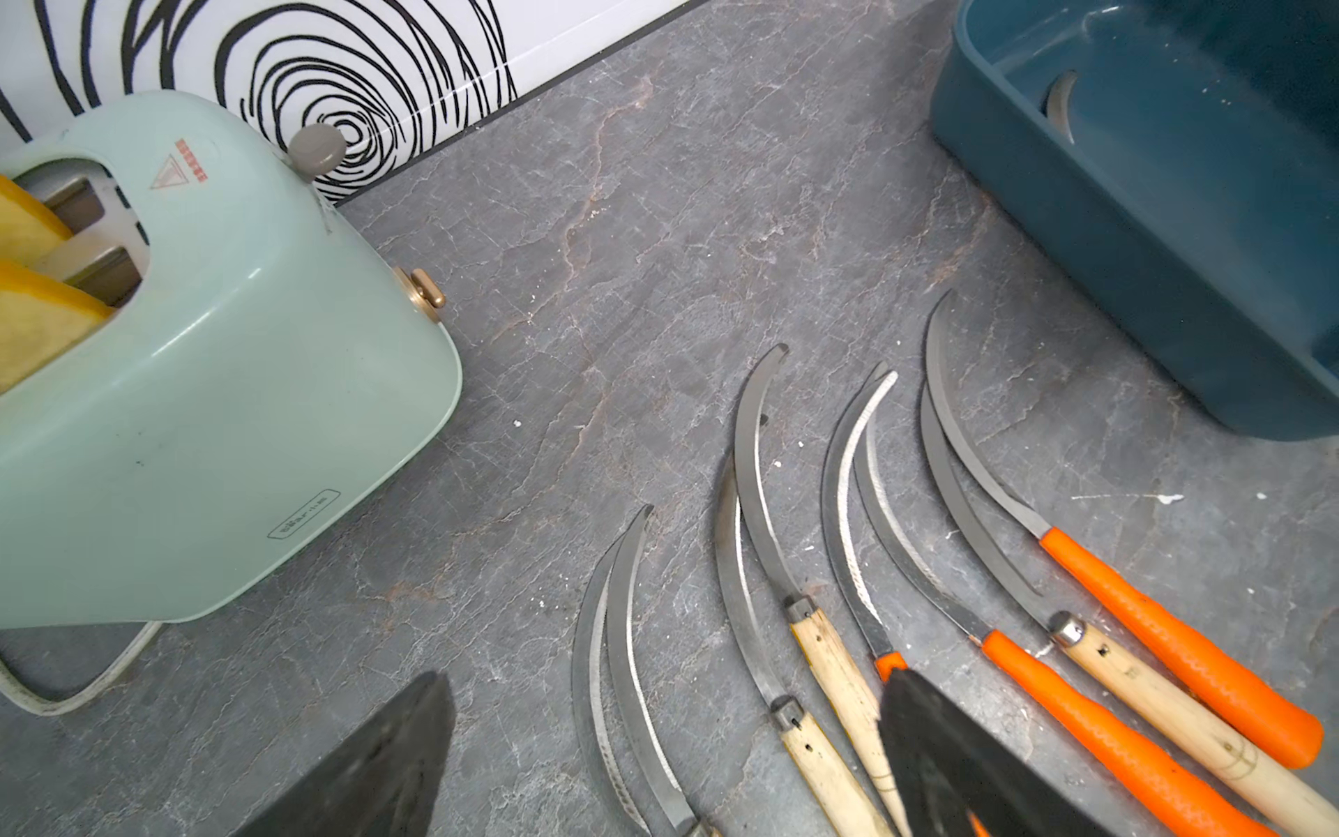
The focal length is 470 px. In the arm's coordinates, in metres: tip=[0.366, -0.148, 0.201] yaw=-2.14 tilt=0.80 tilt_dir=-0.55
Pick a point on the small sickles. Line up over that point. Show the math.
Small sickles: pixel (753, 471)
Where the gripper would land: (672, 627)
Error right in the image: about 0.052 m
Error up in the image: about 0.087 m
Image right, in the arm's axes = (cos(yaw), sin(yaw)) = (cos(-2.14), sin(-2.14)) = (-0.539, -0.842)
Image up, in the arm's axes = (-sin(yaw), cos(yaw)) = (0.842, -0.539)
Move = error right * image right + error up * image up = 0.052 * (-0.539, -0.842) + 0.087 * (0.842, -0.539) = (0.045, -0.091) m
Goal = tip + move = (0.366, -0.148) + (0.045, -0.091) = (0.411, -0.239) m
Distance to move = sqrt(0.045^2 + (-0.091)^2) = 0.102 m
Lined up before moving (within 0.02 m)? 0.102 >= 0.02, so no
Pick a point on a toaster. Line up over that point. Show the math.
Toaster: pixel (216, 434)
Where the gripper would land: (672, 627)
Error right in the image: about -0.189 m
Error up in the image: about 0.076 m
Image right, in the arm's axes = (cos(yaw), sin(yaw)) = (cos(-2.14), sin(-2.14)) = (-0.539, -0.842)
Image up, in the arm's axes = (-sin(yaw), cos(yaw)) = (0.842, -0.539)
Move = error right * image right + error up * image up = -0.189 * (-0.539, -0.842) + 0.076 * (0.842, -0.539) = (0.166, 0.118) m
Goal = tip + move = (0.366, -0.148) + (0.166, 0.118) = (0.532, -0.030) m
Distance to move = sqrt(0.166^2 + 0.118^2) = 0.204 m
Lined up before moving (within 0.02 m)? 0.204 >= 0.02, so no
